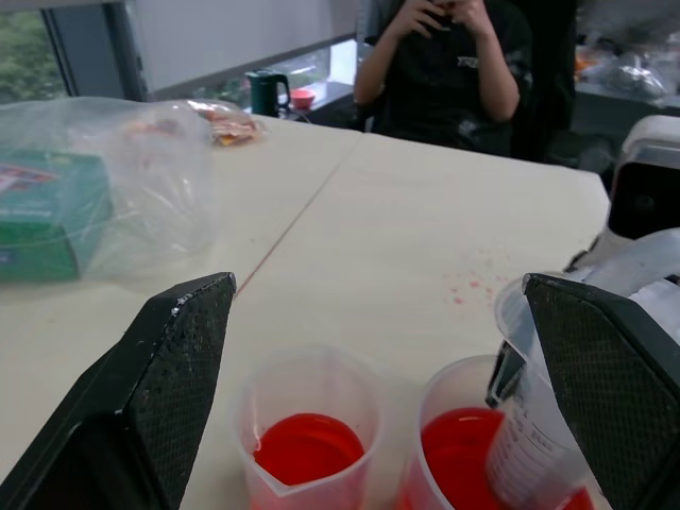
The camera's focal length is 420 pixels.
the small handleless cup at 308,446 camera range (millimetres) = 232
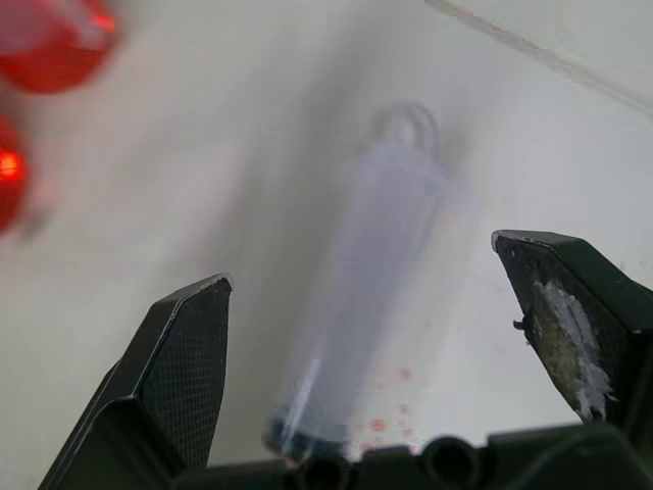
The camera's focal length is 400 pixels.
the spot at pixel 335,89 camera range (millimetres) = 196
